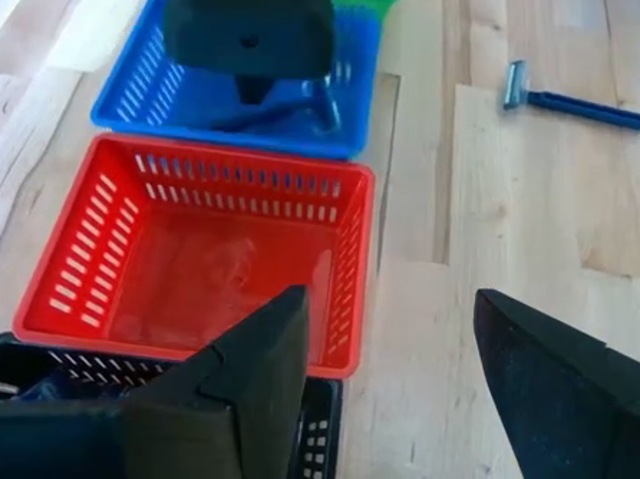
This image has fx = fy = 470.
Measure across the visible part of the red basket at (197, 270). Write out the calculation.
Actual size ≈ 15.3 cm
Opposite edges: (50, 235), (366, 274)
Size in pixels = √((366 - 50)² + (274 - 235)²) = 318 px
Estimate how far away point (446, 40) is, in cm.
38.9
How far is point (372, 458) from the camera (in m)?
0.24
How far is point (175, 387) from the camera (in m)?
0.06
